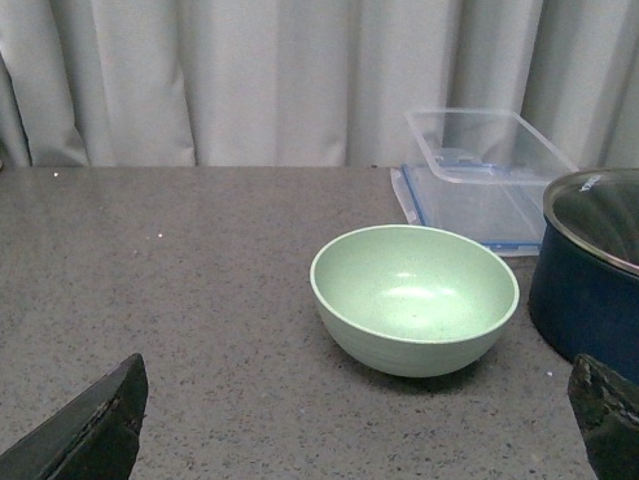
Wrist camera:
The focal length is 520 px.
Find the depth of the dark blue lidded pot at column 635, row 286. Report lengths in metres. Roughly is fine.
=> 0.30m.
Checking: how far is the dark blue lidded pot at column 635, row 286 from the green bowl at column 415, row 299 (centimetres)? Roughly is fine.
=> 15cm.
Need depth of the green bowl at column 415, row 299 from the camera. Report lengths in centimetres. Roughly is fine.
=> 40cm.
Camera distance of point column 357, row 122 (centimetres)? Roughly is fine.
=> 67cm.
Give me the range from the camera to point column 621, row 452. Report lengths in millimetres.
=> 86mm.
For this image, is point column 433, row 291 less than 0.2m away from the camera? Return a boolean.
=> False
